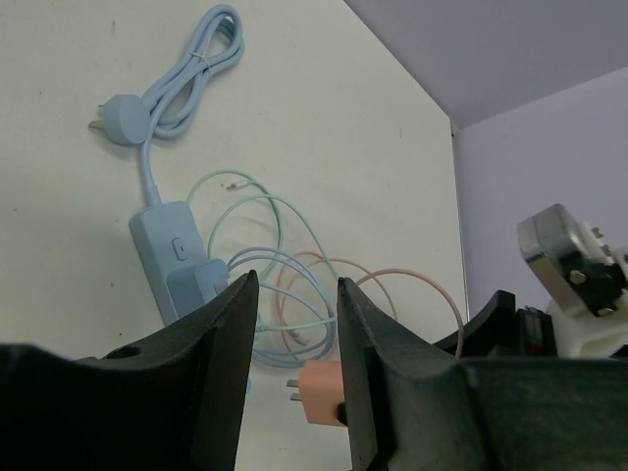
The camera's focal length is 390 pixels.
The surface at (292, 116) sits 481 mm from the camera.
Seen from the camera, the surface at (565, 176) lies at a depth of 785 mm.
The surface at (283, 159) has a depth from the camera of 454 mm.
